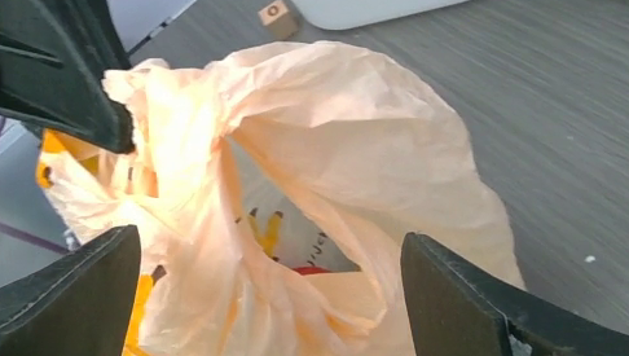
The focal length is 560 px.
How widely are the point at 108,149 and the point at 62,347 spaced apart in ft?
0.301

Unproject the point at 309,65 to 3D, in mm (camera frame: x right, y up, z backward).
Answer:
(-2, 35, -174)

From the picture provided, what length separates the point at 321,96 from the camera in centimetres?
17.7

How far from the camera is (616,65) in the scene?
17.26 inches

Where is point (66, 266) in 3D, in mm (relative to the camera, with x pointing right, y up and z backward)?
(-52, -18, -113)

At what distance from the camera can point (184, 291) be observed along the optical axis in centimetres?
15.8

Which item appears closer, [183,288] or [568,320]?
[568,320]

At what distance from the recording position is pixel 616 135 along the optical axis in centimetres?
41.0

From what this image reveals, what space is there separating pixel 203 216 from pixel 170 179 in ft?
0.054

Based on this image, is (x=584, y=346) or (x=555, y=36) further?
(x=555, y=36)

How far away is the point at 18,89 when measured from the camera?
0.632 feet

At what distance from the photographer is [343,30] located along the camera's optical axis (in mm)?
590

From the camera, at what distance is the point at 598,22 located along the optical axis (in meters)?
0.465

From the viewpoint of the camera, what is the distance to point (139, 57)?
29.15 inches

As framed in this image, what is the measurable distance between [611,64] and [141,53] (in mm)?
555

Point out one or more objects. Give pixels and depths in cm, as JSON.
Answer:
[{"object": "bag", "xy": [333, 152], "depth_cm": 18.5}]

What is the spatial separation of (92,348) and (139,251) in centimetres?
4.0

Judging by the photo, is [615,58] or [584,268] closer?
[584,268]
